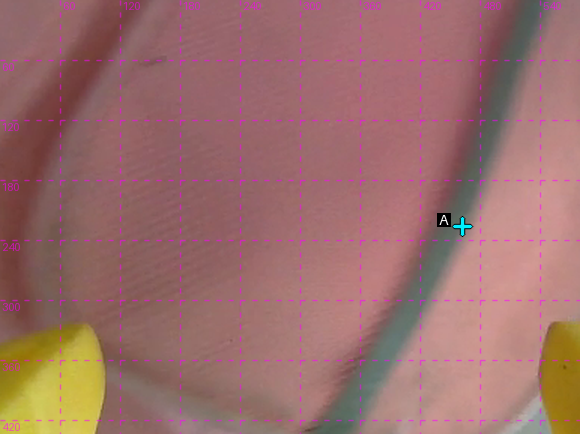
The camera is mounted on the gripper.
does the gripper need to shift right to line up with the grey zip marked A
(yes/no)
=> yes
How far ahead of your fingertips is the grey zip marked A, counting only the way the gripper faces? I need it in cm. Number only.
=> 7.2
